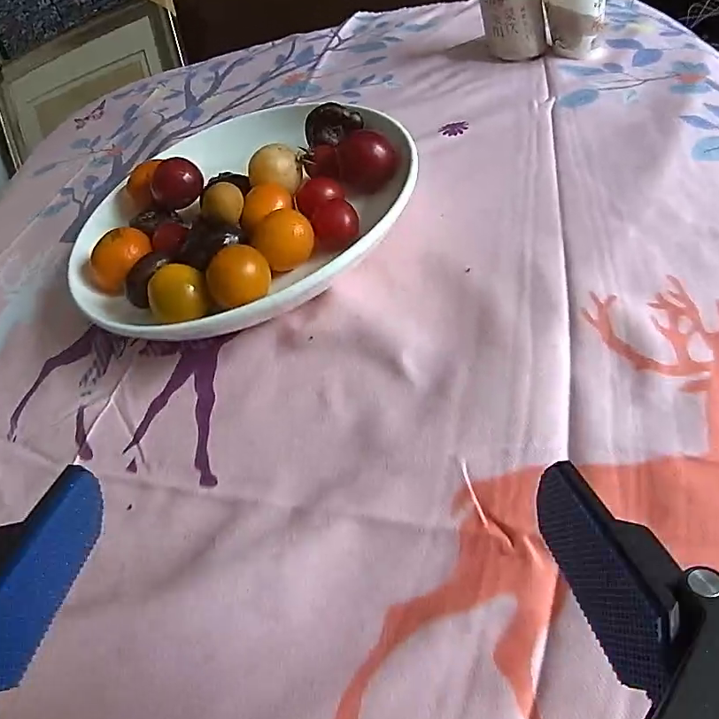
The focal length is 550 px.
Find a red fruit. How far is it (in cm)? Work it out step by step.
Pixel: (364, 153)
Edges: (343, 139), (386, 182)
Span in the image = sqrt((386 - 343)^2 + (182 - 139)^2) = 61 px
Real span: about 4.1 cm
Depth = focal length * real span / span in the image = 550 * 4.1 / 61 = 37.0 cm
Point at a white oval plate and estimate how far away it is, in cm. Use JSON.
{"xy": [227, 145], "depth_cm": 45.2}
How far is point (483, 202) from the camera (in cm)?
33.8
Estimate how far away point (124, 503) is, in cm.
25.3
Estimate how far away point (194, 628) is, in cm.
19.4
